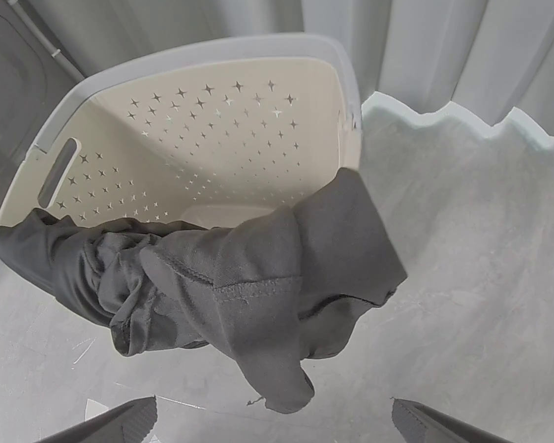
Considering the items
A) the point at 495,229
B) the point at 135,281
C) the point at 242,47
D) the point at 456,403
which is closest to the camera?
the point at 135,281

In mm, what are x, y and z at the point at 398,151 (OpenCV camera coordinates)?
(293, -179, 595)

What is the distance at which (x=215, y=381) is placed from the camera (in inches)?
16.03

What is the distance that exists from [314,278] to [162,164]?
43.1 cm

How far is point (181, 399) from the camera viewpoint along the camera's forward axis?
397 millimetres

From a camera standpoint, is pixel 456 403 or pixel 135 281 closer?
pixel 135 281

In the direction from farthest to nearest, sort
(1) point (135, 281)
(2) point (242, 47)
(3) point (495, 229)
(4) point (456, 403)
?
(3) point (495, 229)
(4) point (456, 403)
(2) point (242, 47)
(1) point (135, 281)

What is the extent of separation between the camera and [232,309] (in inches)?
4.17

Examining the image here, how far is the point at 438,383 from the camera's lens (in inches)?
13.72

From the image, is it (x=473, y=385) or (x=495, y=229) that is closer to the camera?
(x=473, y=385)

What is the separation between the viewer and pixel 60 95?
417mm

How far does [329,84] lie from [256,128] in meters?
0.137

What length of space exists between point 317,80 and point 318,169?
0.489 ft

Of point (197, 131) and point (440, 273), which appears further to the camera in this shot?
point (440, 273)

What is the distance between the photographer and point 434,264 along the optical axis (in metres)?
0.453

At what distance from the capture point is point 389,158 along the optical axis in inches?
23.15

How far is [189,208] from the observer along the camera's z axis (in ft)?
1.877

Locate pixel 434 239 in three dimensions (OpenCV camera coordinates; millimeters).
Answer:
(322, 27, 477)

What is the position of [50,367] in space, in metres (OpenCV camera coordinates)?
(-0.614, 0.359, 0.460)

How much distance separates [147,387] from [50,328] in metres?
0.383

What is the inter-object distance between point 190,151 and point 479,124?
2.440ft

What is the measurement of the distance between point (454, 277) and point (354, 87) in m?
0.435

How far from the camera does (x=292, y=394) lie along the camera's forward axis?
0.134m
